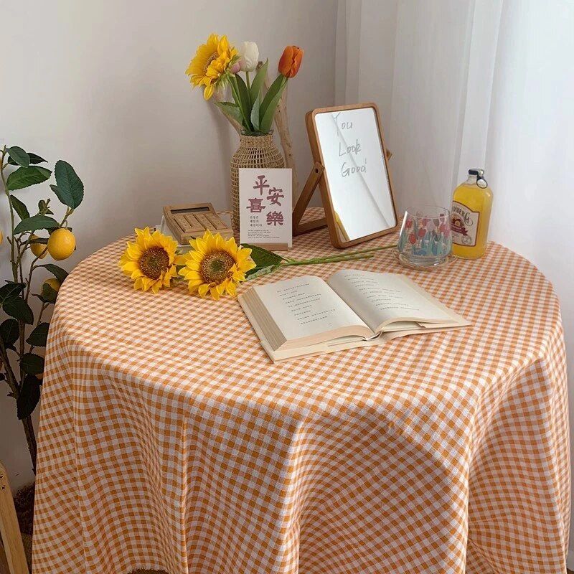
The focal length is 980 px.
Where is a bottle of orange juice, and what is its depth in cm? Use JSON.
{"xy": [471, 216], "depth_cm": 140.3}
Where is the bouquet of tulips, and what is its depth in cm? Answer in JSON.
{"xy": [246, 91], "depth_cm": 149.0}
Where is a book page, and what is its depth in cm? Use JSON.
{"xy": [387, 299], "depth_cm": 126.0}
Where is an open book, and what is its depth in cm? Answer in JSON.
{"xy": [341, 312], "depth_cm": 123.4}
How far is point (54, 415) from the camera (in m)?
1.241
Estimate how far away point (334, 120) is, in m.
1.475
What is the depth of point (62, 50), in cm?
145.5
